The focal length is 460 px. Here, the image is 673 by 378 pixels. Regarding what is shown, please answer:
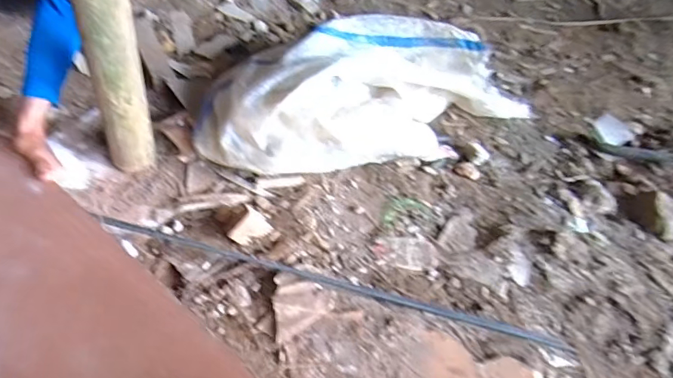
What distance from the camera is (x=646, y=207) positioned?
2.746 ft

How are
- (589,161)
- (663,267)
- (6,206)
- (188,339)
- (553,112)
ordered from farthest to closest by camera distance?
1. (553,112)
2. (589,161)
3. (663,267)
4. (6,206)
5. (188,339)

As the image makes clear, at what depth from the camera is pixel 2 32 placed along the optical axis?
41.40 inches

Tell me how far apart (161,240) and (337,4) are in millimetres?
922

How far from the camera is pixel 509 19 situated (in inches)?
52.27

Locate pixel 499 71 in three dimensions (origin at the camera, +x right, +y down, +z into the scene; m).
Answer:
(0.403, -0.291, 1.159)

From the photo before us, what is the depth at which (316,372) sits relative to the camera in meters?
0.633

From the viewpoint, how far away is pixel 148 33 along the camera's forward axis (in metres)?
1.145

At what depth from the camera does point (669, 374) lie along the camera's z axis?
25.65 inches

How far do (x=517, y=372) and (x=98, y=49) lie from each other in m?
0.741

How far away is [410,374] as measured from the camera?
0.630m

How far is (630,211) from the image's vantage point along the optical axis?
86.1 centimetres

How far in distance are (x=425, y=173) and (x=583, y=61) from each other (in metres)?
0.585

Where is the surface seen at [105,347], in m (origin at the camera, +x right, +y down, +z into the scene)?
(-0.261, 0.179, 0.505)

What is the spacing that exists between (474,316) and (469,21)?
942mm

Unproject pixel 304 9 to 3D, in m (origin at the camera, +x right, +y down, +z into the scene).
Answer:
(-0.094, -0.520, 1.328)

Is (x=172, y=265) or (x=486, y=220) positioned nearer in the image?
(x=172, y=265)

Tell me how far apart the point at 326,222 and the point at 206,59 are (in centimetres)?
57.6

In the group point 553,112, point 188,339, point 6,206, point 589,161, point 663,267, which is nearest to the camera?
point 188,339

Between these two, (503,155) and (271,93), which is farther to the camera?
(503,155)

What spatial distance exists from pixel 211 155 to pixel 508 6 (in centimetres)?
101.7

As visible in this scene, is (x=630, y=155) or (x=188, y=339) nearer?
(x=188, y=339)

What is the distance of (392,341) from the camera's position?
0.655 metres
